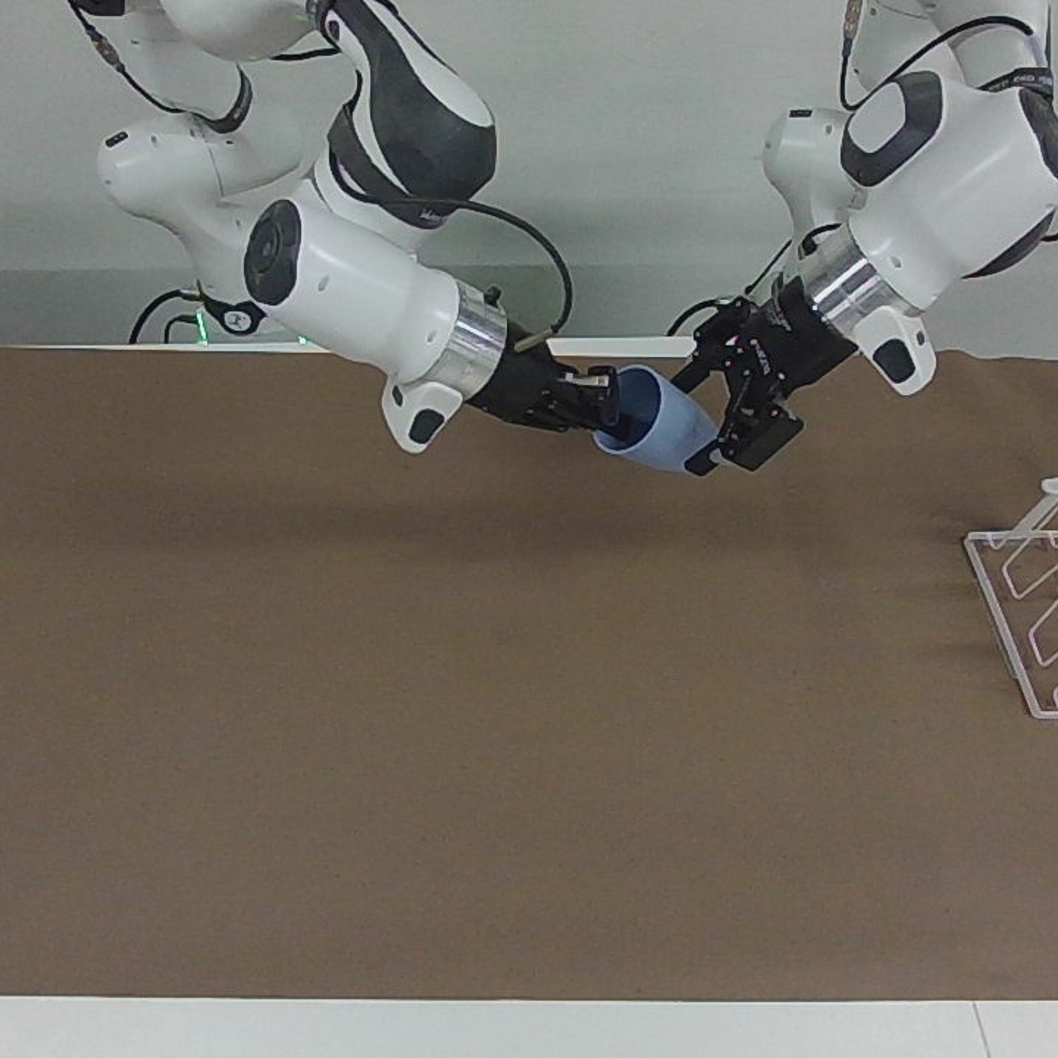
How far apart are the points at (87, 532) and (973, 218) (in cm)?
94.9
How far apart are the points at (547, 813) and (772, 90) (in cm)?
134.3
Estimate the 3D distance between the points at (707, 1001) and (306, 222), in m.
0.70
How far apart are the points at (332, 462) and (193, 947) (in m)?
0.56
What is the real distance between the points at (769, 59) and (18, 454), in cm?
134.3
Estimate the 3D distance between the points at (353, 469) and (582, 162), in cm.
90.6
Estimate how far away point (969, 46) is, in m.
0.76
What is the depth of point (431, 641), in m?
0.98
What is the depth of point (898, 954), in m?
0.80
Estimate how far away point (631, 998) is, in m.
0.78
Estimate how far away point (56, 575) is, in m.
1.02
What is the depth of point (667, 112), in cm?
162.4
